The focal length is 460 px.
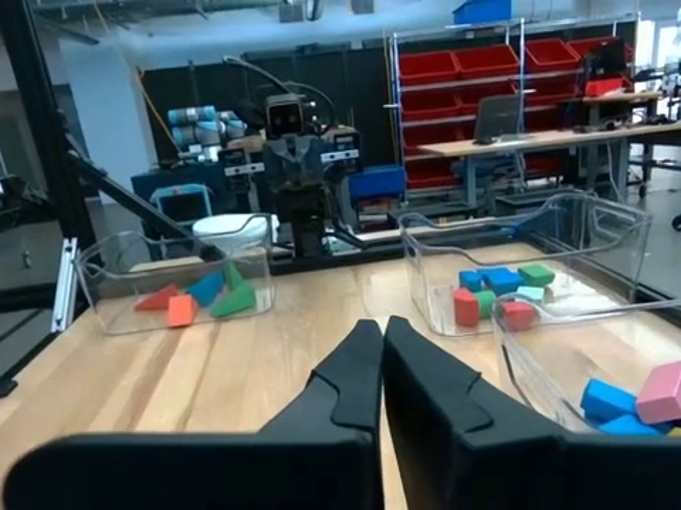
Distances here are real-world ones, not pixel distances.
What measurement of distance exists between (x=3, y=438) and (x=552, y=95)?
13.943 feet

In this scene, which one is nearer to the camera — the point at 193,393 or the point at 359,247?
the point at 193,393

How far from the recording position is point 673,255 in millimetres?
2660

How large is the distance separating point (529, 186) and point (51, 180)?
352.5cm

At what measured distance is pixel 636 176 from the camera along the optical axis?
381.8 cm

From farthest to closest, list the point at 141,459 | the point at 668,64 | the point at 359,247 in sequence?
the point at 668,64 → the point at 359,247 → the point at 141,459

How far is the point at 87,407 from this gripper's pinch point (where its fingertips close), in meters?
0.447

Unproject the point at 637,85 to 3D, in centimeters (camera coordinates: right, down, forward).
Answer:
(233.4, -133.2, 359.2)

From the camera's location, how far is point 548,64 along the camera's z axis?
3761 mm

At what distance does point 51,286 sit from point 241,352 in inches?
17.70

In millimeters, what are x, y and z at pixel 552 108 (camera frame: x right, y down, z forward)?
(1764, -1222, 3818)

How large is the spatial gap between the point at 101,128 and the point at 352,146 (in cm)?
491.5

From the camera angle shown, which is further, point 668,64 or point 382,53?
point 382,53

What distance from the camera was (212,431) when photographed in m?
0.396

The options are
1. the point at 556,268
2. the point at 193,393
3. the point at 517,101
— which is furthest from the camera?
the point at 517,101

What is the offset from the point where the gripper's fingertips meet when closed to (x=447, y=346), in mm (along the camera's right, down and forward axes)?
(102, 77, 374)

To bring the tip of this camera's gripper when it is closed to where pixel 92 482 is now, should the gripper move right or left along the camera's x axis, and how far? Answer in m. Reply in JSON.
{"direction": "left", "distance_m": 0.030}

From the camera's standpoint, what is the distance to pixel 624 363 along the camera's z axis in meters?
0.417

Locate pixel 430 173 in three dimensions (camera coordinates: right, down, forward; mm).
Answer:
(724, -657, 3716)

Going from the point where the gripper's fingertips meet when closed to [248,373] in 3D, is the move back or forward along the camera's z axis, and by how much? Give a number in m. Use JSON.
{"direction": "forward", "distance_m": 0.369}

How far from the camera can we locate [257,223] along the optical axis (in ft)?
2.349

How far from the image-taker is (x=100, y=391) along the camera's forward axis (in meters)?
0.475

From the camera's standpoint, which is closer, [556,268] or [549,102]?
[556,268]

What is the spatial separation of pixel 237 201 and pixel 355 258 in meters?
1.904

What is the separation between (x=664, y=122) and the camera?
3.144m

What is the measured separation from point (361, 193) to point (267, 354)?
311.0 cm

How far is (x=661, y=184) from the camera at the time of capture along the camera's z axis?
3.897 m
